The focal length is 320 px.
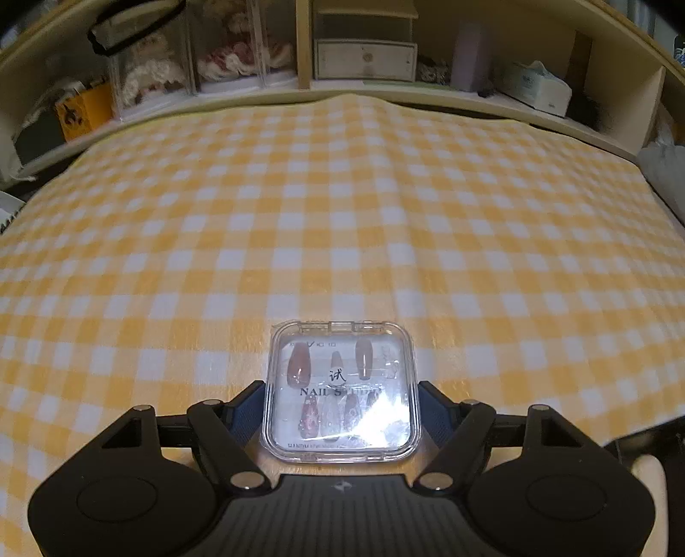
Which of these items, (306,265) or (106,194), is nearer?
(306,265)

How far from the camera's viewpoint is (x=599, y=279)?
0.699ft

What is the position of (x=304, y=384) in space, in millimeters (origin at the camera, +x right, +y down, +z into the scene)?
(-16, 31, 139)

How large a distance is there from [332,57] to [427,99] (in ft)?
0.575

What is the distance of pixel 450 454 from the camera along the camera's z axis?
0.233 feet

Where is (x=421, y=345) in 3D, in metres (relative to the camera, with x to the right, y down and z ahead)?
(0.046, 0.018, 0.179)

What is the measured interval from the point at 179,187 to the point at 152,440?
26.2 cm

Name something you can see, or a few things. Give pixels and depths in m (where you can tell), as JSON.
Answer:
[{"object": "clear nail case", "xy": [340, 392]}, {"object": "yellow checked cloth", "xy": [343, 214], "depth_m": 0.240}]

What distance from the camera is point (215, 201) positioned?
0.247 meters

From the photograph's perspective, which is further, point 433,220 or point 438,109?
point 438,109

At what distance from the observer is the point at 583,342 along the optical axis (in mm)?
180

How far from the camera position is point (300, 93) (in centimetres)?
37.0

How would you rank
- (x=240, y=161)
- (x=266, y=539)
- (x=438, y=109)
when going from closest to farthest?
(x=266, y=539), (x=240, y=161), (x=438, y=109)

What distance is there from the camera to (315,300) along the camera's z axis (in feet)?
0.640

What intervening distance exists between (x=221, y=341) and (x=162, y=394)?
1.85 inches

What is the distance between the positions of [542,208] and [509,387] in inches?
8.12

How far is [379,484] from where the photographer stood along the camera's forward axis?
60 mm

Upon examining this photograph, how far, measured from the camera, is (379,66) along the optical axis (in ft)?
1.355
